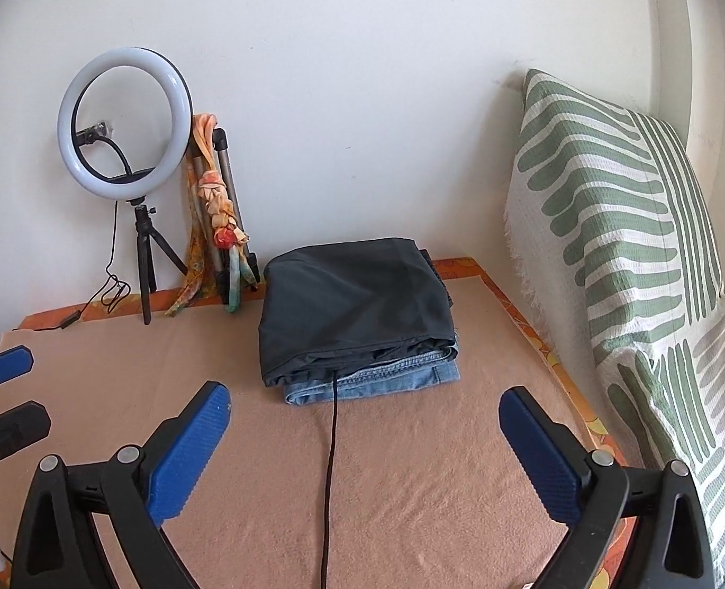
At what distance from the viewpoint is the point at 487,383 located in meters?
0.394

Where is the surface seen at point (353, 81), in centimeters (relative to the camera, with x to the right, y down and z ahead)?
(-1.5, -34.4, 44.6)

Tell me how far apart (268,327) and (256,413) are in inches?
4.21

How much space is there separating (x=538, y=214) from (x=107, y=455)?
2.401 feet

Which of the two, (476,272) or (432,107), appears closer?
(432,107)

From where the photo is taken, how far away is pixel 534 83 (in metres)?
0.428

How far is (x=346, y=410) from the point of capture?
0.369m

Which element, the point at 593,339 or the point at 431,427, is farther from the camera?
the point at 593,339

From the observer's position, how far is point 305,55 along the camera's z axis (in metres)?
0.407

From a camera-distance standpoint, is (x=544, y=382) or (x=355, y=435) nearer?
(x=355, y=435)

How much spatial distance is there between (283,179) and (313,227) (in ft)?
0.346

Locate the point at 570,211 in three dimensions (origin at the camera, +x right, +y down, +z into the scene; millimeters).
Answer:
(333, -132, 434)

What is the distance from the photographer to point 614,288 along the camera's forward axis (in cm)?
36.4

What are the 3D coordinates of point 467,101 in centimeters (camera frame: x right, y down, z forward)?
(18.8, -34.4, 48.8)

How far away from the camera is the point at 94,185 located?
37.4cm

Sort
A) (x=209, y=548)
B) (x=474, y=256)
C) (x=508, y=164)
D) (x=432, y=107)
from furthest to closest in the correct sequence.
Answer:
(x=474, y=256), (x=508, y=164), (x=432, y=107), (x=209, y=548)

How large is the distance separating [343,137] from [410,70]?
16.6 cm

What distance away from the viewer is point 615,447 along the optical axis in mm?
285

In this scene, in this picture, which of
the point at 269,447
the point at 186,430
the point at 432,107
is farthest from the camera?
the point at 432,107

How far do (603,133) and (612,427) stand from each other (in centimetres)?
49.0

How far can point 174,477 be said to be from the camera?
65 millimetres

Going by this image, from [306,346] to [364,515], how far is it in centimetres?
19.4

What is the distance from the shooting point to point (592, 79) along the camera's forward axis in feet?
1.520
